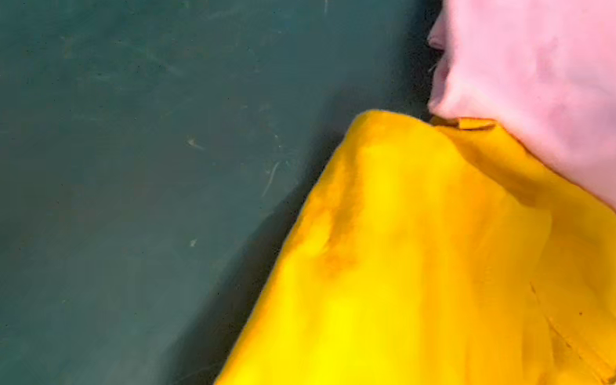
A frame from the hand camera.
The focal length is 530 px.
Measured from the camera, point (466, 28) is 283 millimetres away.
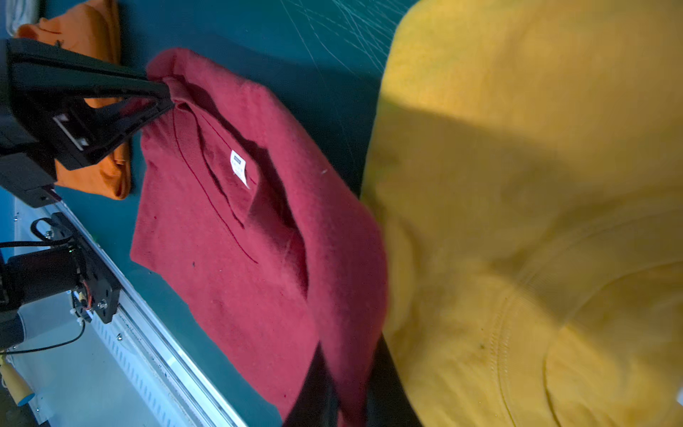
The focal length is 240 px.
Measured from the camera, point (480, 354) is 132 millimetres away.
